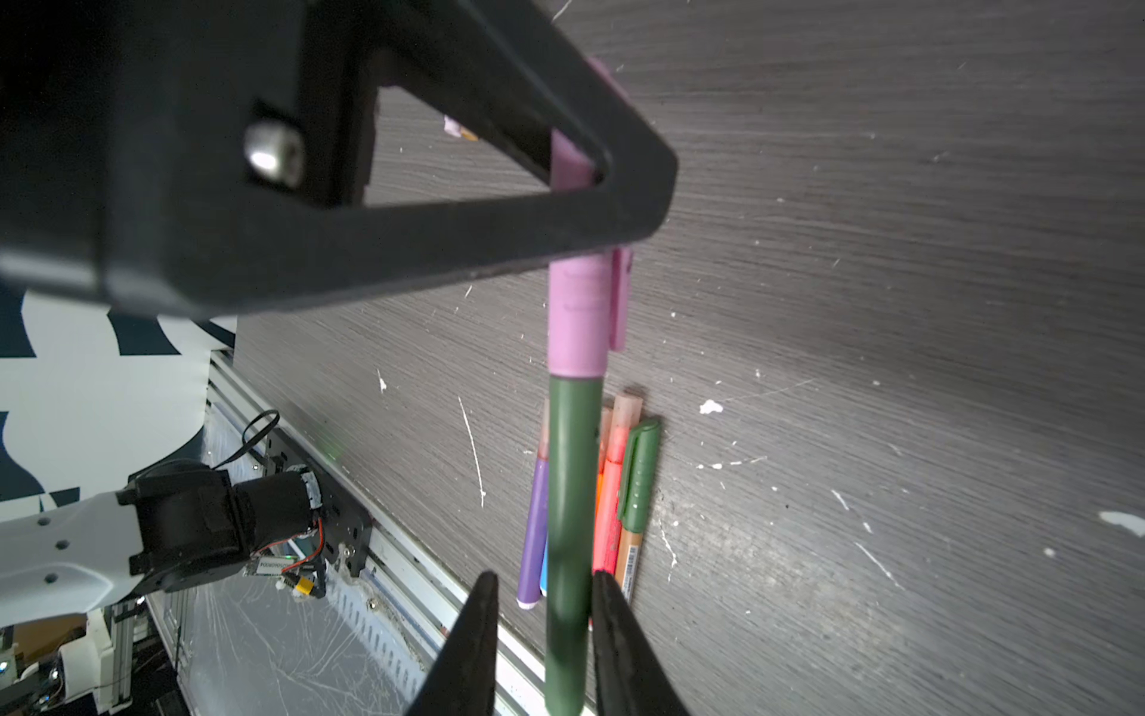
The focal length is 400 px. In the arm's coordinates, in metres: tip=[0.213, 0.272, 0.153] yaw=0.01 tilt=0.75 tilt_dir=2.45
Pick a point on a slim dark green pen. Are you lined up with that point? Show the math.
Slim dark green pen: at (573, 496)
Going straight down, the gripper lands at: (713, 464)
Offset right in the picture ~ 0.012 m (as if seen from straight overhead; perspective puts the point's pixel left of the landing spot)
Offset up in the picture ~ 0.026 m (as if seen from straight overhead; perspective puts the point's pixel below the landing spot)
Picture right, in the arm's axes = (cos(yaw), sin(yaw)) = (cos(0.01), sin(0.01)) = (1.000, 0.010)
Picture up, in the arm's axes = (-sin(yaw), cos(yaw)) = (-0.010, 1.000)
Move = offset right * picture right + offset up * picture up = 0.012 * (1.000, 0.010) + 0.026 * (-0.010, 1.000) = (0.012, 0.026) m
New position = tip + move = (0.213, 0.272) + (0.012, 0.026) = (0.225, 0.298) m
Length of the move = sqrt(0.012**2 + 0.026**2) = 0.029 m
Lined up (within 0.02 m)? 0.029 >= 0.02, so no
